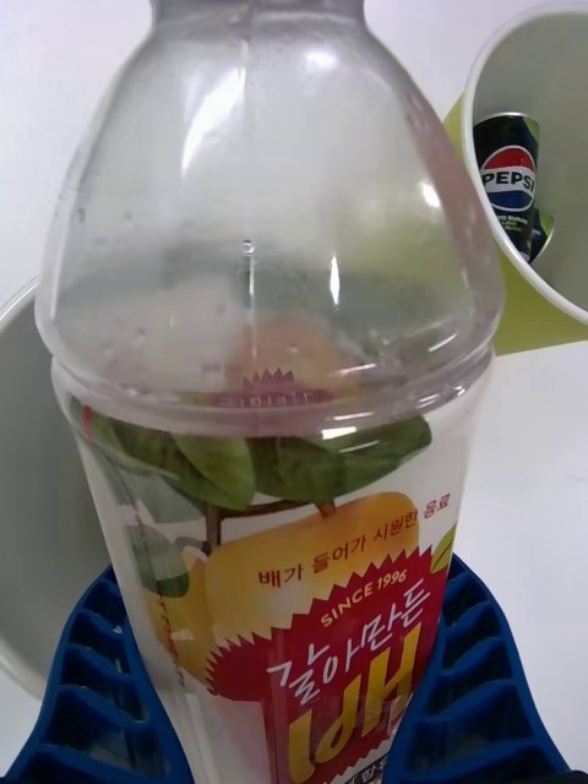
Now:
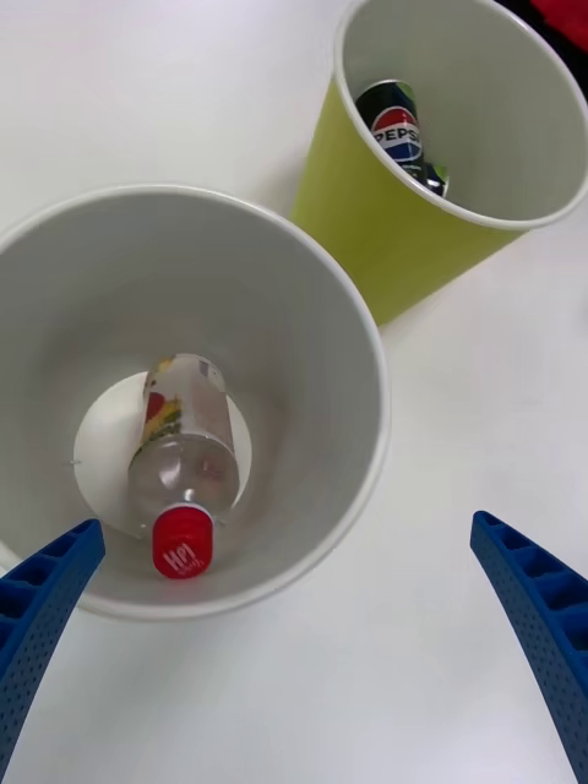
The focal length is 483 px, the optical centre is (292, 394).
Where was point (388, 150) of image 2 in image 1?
[496, 195]
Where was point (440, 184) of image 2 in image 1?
[542, 235]
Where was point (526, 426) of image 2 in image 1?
[565, 499]
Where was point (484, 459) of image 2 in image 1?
[512, 525]
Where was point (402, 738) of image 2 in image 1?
out of view
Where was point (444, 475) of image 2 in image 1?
[466, 534]
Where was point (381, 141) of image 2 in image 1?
[490, 183]
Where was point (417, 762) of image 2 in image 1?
out of view
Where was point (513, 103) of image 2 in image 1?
out of view
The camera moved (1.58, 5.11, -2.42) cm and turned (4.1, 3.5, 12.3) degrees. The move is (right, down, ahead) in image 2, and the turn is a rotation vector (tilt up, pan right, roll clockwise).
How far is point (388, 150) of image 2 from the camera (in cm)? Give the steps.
In image 1: (496, 195)
Lens distortion: small
With the camera's turn undone = (496, 195) rotated by (-4.1, -3.5, -12.3) degrees = (416, 204)
Shift in y = 204 − 150 = 54 px
Pixels from centre = 204 − 394 = -190 px
Depth = (focal length × move down − pixels from centre × move ahead) / shift = (483 × 5.11 − (-190) × (-2.42)) / 54 = (2468.13 − 459.8) / 54 = 2008.33 / 54 = 37.2 cm
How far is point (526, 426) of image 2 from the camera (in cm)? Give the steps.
In image 1: (565, 499)
Lens distortion: small
With the camera's turn undone = (565, 499) rotated by (-4.1, -3.5, -12.3) degrees = (550, 475)
Shift in y = 475 − 426 = 49 px
Pixels from centre = 475 − 394 = 81 px
Depth = (focal length × move down − pixels from centre × move ahead) / shift = (483 × 5.11 − 81 × (-2.42)) / 49 = (2468.13 − (-196.02)) / 49 = 2664.15 / 49 = 54.4 cm
